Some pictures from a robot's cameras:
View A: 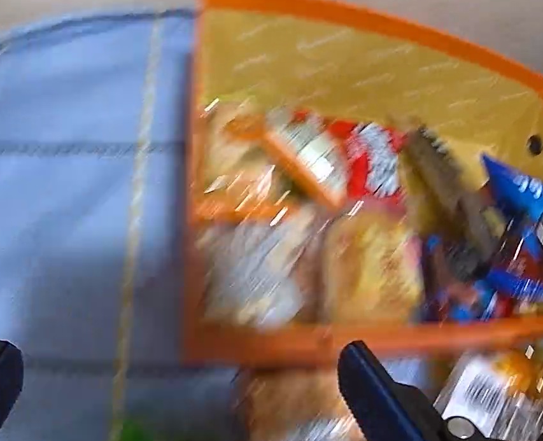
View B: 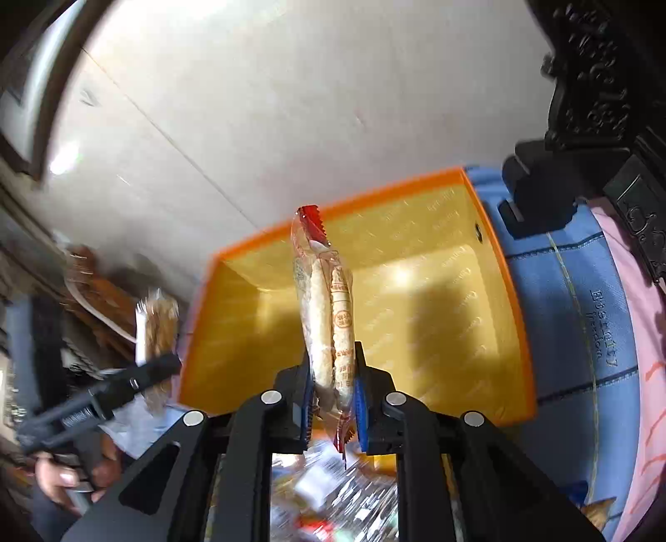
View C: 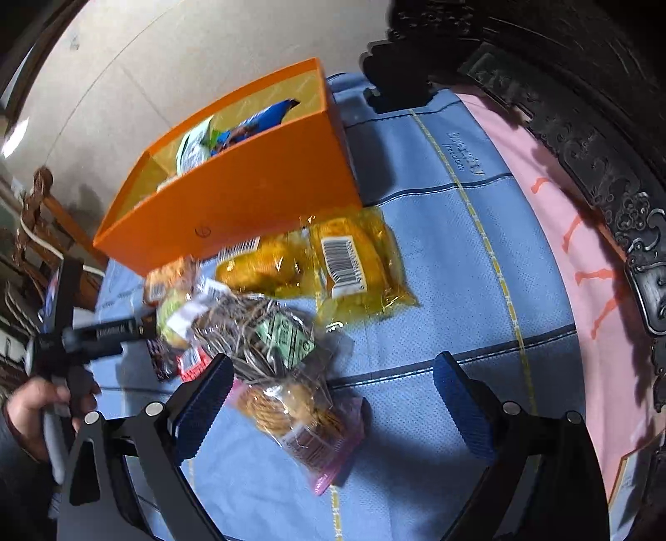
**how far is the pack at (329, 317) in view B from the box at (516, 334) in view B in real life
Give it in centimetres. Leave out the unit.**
11.9

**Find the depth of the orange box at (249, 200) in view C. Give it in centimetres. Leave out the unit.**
21.6

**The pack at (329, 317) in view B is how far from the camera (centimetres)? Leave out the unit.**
9.6

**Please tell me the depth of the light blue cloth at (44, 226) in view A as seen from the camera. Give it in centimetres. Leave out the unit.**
23.9

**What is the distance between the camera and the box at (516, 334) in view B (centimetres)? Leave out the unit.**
12.5

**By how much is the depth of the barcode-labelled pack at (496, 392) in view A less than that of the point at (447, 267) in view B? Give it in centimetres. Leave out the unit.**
8.4

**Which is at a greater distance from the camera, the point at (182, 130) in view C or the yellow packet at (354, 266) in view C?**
point at (182, 130) in view C

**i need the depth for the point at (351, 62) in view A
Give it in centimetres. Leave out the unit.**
28.9

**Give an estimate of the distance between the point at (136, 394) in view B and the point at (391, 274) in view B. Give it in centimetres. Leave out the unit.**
30.2

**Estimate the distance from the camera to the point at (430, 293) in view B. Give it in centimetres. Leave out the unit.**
28.5

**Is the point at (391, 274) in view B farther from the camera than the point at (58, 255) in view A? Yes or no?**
Yes.

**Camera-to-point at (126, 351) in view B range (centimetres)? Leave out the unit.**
71.2

